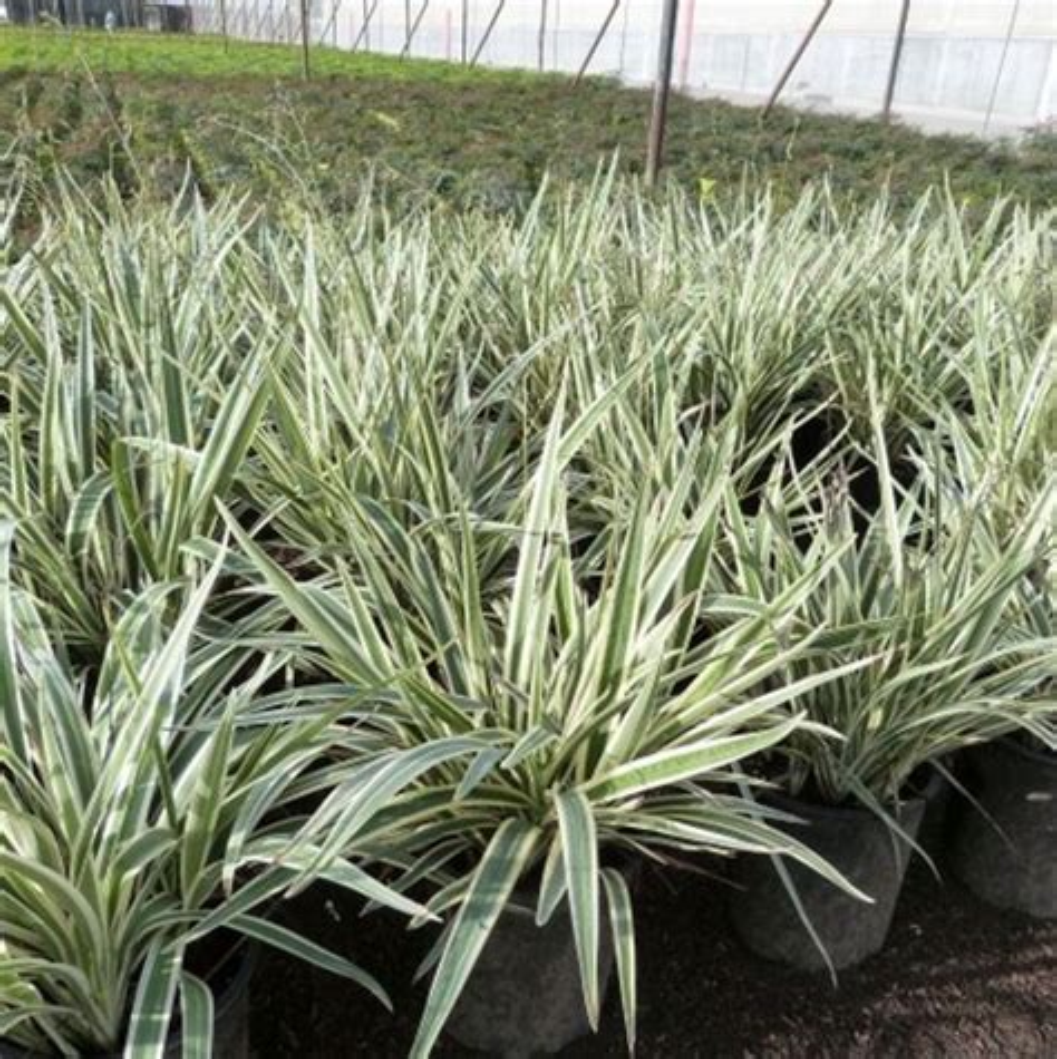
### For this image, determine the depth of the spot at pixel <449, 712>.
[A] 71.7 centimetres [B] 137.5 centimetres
B

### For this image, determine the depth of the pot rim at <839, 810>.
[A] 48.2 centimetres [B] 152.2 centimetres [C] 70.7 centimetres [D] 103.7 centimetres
B

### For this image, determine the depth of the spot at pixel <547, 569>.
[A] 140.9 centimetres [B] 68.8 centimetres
A

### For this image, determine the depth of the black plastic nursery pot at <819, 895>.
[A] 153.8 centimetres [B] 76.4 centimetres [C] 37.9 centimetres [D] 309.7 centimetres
A

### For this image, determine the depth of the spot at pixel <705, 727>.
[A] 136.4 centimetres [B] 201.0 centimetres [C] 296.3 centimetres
A

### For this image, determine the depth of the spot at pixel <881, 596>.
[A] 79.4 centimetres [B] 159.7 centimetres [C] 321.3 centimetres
B

